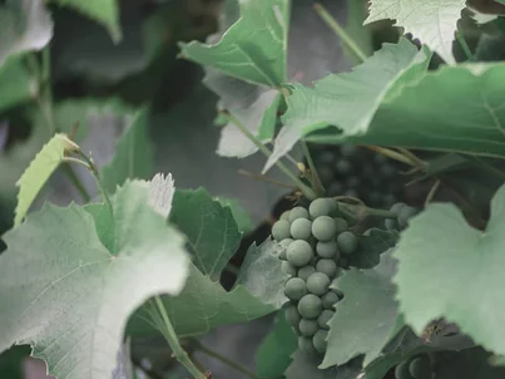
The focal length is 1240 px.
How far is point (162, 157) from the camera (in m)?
0.95
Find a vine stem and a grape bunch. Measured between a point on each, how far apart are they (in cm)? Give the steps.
Vine stem: at (203, 378), depth ~ 72.4 cm
Grape bunch: at (312, 267), depth ~ 72.3 cm
Gap in the image plane ~ 9.0 cm
Depth gap = 72.4 - 72.3 = 0.1 cm
Straight-line distance = sqrt(gap in the image plane**2 + depth gap**2) = sqrt(9.0**2 + 0.1**2) = 9.0 cm
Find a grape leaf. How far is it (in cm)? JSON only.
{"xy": [488, 108], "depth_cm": 65.3}
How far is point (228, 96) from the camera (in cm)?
79.2
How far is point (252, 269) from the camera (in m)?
0.76
